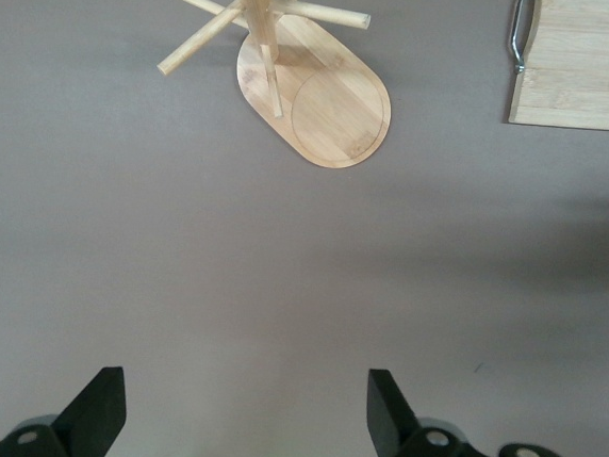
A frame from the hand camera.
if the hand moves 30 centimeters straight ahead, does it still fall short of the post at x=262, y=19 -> Nope.
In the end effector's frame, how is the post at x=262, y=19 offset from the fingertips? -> Right 0.3 centimeters, up 22.1 centimeters, forward 18.5 centimeters.
